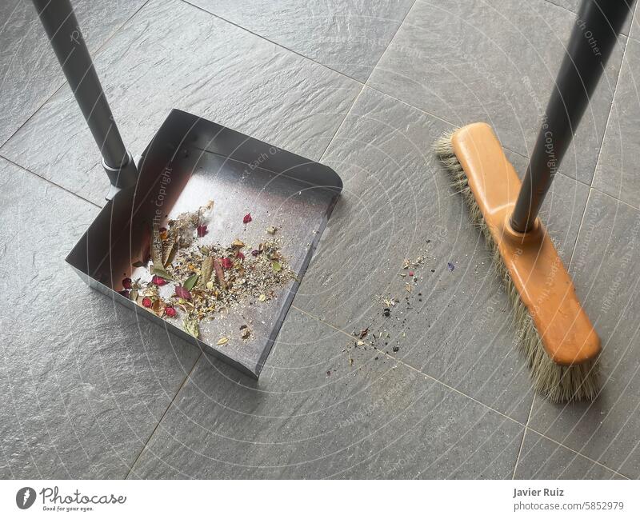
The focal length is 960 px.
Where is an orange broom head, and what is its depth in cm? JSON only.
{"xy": [526, 269], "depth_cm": 100.6}
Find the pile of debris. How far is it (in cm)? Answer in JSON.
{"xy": [205, 273], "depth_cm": 101.1}
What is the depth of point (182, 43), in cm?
116.8
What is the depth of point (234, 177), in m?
1.074
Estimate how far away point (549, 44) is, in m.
1.195
